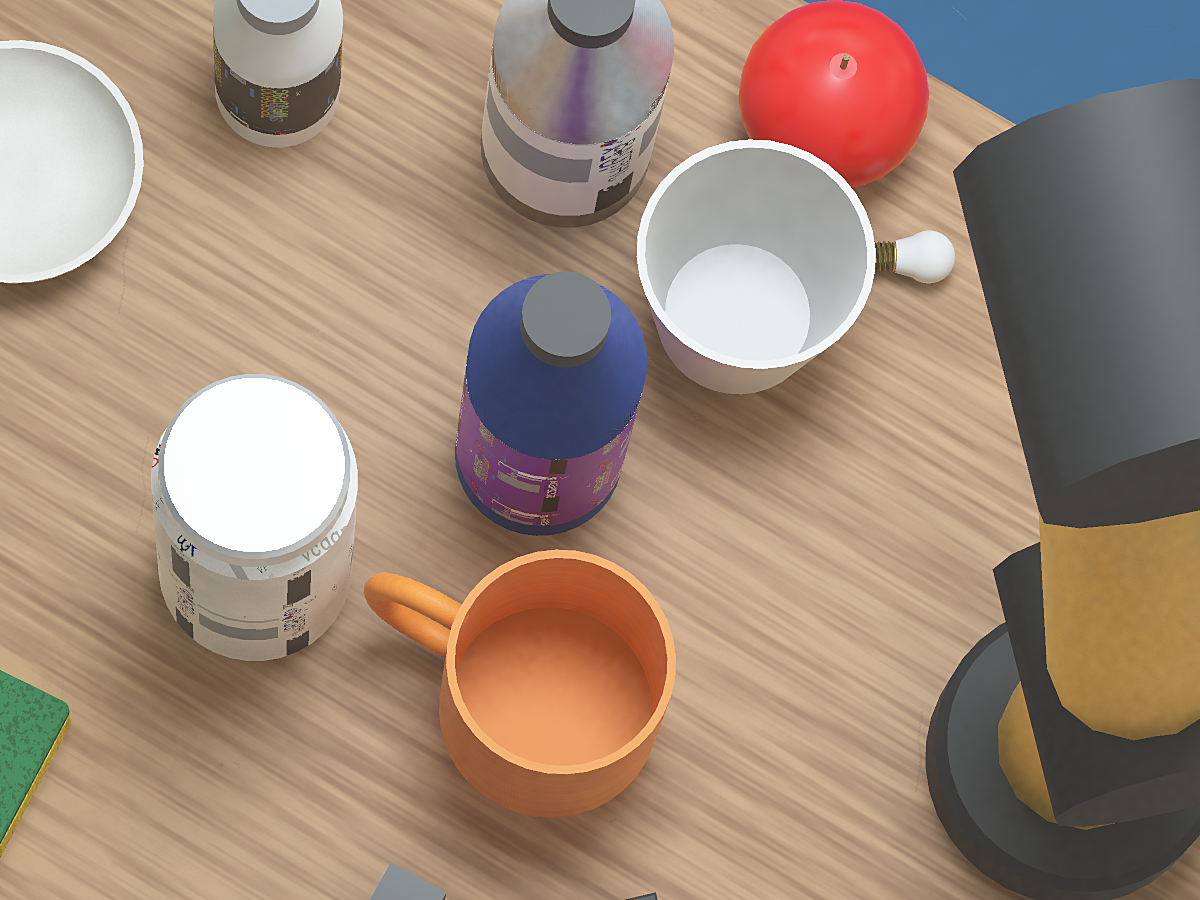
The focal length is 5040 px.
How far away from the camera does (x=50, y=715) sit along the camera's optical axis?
180.6 centimetres

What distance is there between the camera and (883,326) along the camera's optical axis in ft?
6.199

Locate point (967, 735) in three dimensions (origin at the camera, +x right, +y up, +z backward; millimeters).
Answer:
(132, -103, -1814)

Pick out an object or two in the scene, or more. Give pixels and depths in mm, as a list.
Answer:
- mug [543, 676]: 1842 mm
- cup [753, 263]: 1889 mm

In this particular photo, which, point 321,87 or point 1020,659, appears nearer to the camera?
point 1020,659

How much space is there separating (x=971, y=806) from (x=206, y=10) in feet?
1.375

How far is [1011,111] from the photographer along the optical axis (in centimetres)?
275.9

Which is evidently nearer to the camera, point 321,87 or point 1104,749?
point 1104,749

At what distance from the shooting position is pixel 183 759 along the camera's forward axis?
72.03 inches

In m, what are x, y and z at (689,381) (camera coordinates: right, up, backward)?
(0.033, 0.026, -1.879)

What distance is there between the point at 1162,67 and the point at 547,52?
1061 mm

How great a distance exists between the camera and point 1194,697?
1605 millimetres

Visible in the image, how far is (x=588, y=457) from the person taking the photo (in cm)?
176.2

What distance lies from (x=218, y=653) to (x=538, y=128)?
225 mm

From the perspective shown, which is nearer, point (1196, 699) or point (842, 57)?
point (1196, 699)

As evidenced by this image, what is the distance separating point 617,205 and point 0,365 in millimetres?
237

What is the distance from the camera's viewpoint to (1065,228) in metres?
1.201

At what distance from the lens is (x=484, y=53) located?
190.8 centimetres
